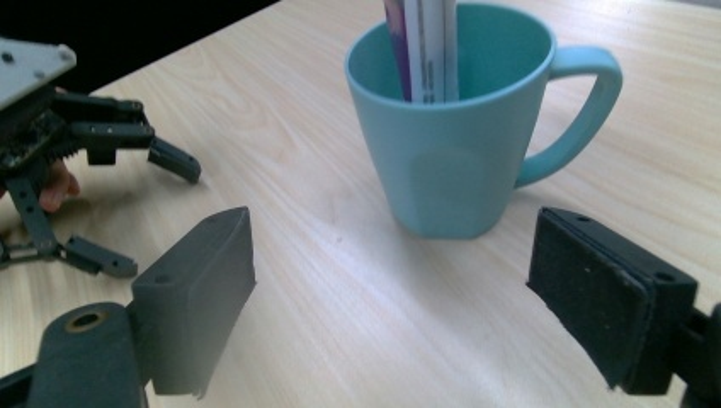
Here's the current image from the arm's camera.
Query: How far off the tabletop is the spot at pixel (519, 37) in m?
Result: 0.089
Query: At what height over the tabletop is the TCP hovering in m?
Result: 0.094
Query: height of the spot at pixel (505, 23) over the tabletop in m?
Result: 0.093
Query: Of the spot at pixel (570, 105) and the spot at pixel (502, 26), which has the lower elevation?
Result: spot at pixel (570, 105)
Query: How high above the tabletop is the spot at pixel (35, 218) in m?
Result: 0.054
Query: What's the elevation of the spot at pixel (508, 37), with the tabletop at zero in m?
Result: 0.087
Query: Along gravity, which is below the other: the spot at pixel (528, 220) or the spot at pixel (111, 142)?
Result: spot at pixel (528, 220)
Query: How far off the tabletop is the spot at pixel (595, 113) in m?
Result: 0.063
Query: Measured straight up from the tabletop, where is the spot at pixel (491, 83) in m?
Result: 0.062
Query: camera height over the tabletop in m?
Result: 0.184
